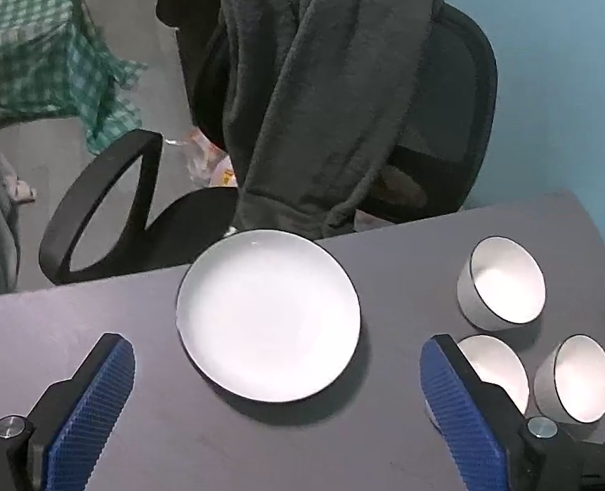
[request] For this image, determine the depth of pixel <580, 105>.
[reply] The z-distance from the camera to pixel <580, 105> is 56.1 cm.
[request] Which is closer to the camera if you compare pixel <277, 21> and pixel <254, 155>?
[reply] Between pixel <277, 21> and pixel <254, 155>, the lens is nearest to pixel <277, 21>.
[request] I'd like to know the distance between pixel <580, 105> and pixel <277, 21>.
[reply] Pixel <277, 21> lies at a distance from pixel <580, 105> of about 48.7 cm.
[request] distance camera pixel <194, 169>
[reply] Seen from the camera, pixel <194, 169> lies at a depth of 123.0 cm.
